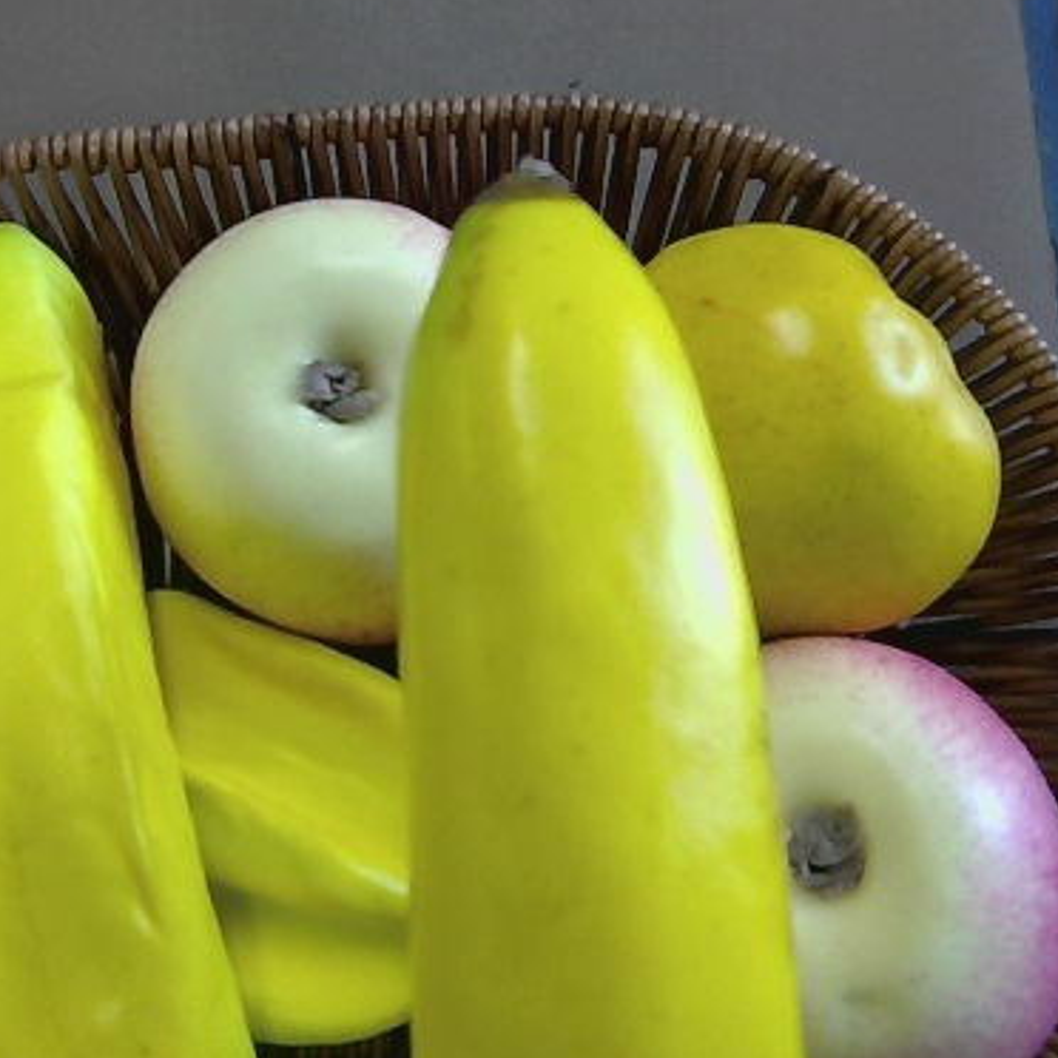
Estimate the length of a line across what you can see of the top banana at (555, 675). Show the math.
Actual span ≈ 3.2 cm
Edges: (402, 680), (760, 669)
Apparent span = √((760 − 402)² + (680 − 669)²) = 358 px
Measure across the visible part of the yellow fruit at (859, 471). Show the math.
Actual span ≈ 7.2 cm
Edges: (782, 226), (907, 619)
Apparent span = √((907 − 782)² + (619 − 226)²) = 412 px
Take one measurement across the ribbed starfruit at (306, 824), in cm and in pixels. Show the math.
Actual span ≈ 6.9 cm
Edges: (272, 630), (344, 1042)
Apparent span = √((344 − 272)² + (1042 − 630)²) = 418 px
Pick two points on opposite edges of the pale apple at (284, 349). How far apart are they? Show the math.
Actual span ≈ 7.1 cm
Edges: (249, 609), (304, 204)
Apparent span = √((304 − 249)² + (609 − 204)²) = 409 px
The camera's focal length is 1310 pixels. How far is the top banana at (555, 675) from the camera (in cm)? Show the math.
Distance from the camera = focal length × actual span ÷ apparent span = 1310 × 3.2 ÷ 358 = 11.7 cm
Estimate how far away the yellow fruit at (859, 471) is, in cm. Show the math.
Distance from the camera = focal length × actual span ÷ apparent span = 1310 × 7.2 ÷ 412 = 22.9 cm
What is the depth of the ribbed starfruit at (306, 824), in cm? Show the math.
Distance from the camera = focal length × actual span ÷ apparent span = 1310 × 6.9 ÷ 418 = 21.6 cm
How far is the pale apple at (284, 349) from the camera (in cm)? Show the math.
Distance from the camera = focal length × actual span ÷ apparent span = 1310 × 7.1 ÷ 409 = 22.7 cm
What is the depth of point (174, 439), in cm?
22.0
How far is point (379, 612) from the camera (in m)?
0.225
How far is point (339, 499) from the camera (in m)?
0.214
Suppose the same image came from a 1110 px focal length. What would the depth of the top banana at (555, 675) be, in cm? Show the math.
Distance from the camera = focal length × actual span ÷ apparent span = 1110 × 3.2 ÷ 358 = 9.9 cm
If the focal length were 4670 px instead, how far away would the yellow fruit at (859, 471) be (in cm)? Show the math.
Distance from the camera = focal length × actual span ÷ apparent span = 4670 × 7.2 ÷ 412 = 81.6 cm
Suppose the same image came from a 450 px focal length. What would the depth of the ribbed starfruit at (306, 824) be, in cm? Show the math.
Distance from the camera = focal length × actual span ÷ apparent span = 450 × 6.9 ÷ 418 = 7.4 cm
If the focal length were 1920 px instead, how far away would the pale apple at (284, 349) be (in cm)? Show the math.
Distance from the camera = focal length × actual span ÷ apparent span = 1920 × 7.1 ÷ 409 = 33.3 cm
